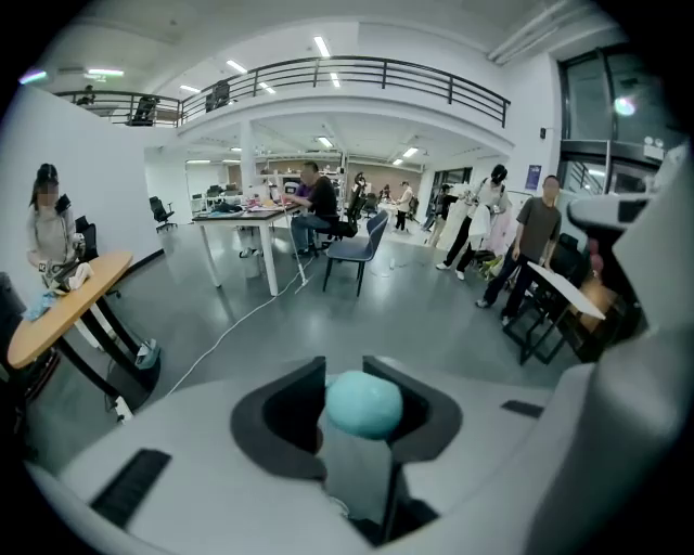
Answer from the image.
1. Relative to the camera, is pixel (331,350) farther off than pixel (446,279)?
no
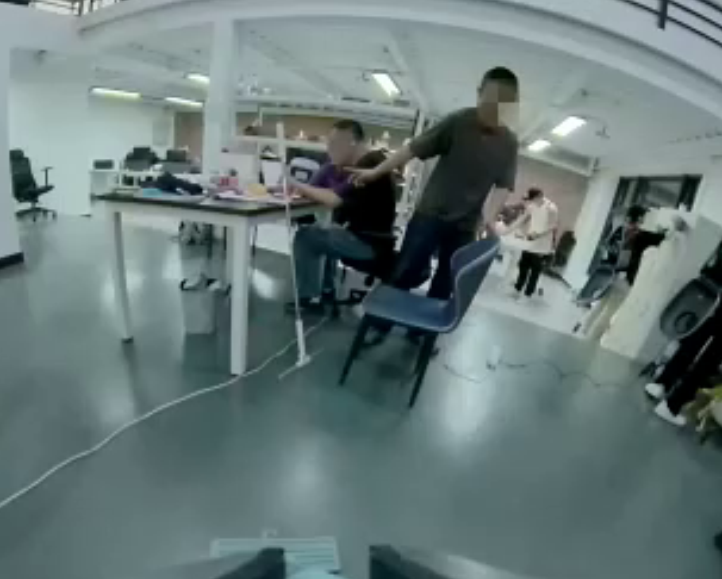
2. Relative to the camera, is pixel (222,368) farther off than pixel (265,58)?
no
